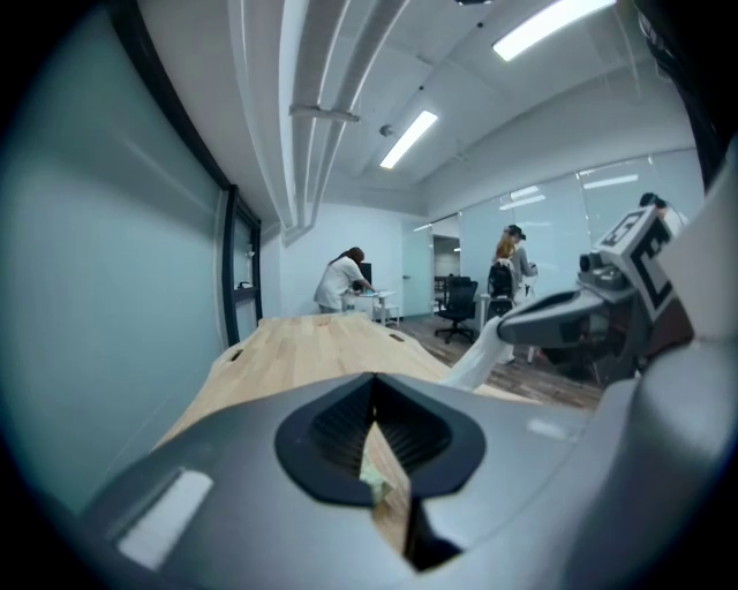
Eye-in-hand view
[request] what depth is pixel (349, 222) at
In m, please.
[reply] 2.95 m
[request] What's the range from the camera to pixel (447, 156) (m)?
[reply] 2.44 m
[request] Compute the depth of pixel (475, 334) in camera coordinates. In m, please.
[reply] 2.59 m
